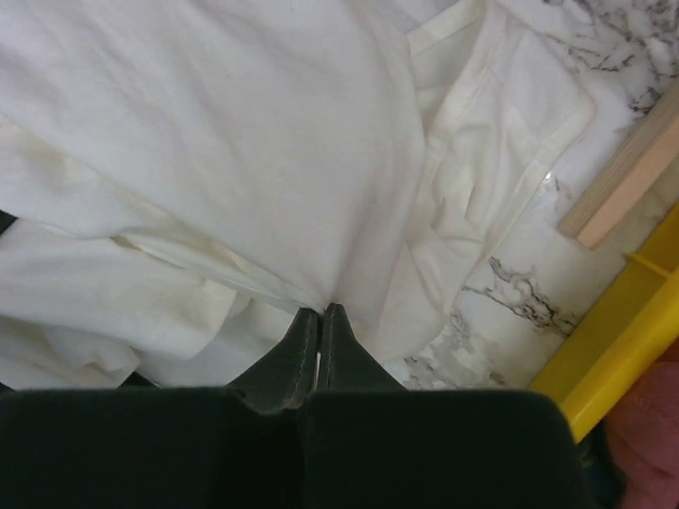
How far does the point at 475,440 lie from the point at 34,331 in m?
0.250

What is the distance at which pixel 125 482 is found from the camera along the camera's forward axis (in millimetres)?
30

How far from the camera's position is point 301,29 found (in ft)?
0.614

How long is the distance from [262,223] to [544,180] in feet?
0.474

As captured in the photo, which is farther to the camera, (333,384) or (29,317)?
(29,317)

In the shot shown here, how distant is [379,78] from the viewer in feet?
0.610

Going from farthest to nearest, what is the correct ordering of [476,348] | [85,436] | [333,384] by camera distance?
[476,348], [333,384], [85,436]

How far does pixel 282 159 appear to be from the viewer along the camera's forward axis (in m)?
0.182

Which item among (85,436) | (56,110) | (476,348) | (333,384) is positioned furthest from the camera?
(476,348)

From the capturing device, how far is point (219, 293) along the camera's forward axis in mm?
196

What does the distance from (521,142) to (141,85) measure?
17.0 centimetres

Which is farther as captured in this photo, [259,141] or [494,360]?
[494,360]

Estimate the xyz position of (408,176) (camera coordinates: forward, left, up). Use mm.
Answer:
(186, -30, 34)

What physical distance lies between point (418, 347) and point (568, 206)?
107mm

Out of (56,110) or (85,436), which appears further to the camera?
(56,110)

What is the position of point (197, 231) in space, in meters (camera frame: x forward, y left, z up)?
(0.180, 0.060, 0.010)

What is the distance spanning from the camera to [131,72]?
0.176m

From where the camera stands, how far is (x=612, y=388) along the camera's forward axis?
0.587ft

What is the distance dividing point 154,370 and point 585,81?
299mm

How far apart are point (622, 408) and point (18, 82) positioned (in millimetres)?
283

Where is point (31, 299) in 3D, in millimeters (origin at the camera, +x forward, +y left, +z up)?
(175, 128, -19)

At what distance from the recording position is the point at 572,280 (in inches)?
9.02

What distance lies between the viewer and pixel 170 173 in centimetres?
17.1
